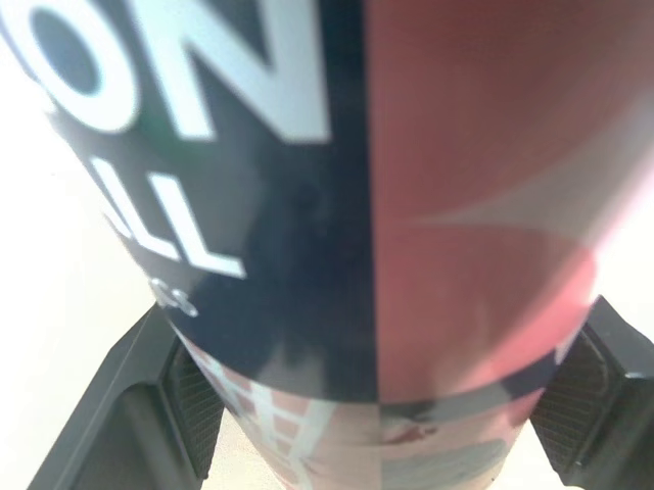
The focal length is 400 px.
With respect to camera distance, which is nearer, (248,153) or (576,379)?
(248,153)

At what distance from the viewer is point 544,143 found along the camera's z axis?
0.037 meters

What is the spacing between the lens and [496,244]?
0.043 metres

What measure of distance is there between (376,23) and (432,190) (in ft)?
0.050

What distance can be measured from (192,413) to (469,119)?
0.058 m

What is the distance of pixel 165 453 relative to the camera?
0.200 feet

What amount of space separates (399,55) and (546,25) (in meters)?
0.012

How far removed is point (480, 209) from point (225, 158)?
2.6 cm

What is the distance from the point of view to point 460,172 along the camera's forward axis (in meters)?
0.037

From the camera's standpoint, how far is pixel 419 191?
38 millimetres

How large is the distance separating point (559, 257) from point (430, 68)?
28 millimetres

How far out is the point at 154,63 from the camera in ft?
0.115

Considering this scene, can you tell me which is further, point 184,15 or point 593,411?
point 593,411

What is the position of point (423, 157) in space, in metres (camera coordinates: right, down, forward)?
(0.009, -0.008, 0.036)

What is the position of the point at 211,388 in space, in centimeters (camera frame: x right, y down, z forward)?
(-2.0, 2.4, 6.7)

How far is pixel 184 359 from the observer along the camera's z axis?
0.200 feet

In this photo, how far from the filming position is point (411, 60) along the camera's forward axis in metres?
0.032

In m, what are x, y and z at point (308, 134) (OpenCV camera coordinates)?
(-0.002, -0.010, 0.036)

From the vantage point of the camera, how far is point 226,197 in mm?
41
